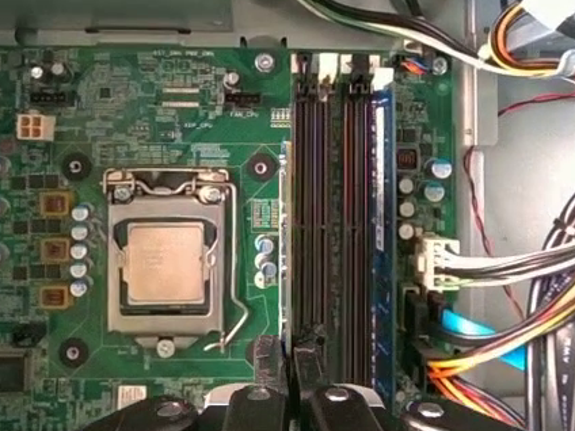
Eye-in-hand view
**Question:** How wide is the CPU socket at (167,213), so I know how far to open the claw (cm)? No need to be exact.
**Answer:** I'd estimate 5 cm.

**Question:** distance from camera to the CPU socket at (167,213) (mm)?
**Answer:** Around 215 mm.

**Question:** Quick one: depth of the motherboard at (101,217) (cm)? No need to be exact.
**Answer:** Looks like 22 cm.

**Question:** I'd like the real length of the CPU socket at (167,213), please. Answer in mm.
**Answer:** close to 69 mm

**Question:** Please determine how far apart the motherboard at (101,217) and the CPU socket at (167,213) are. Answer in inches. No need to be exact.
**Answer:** My estimate is 1 in.

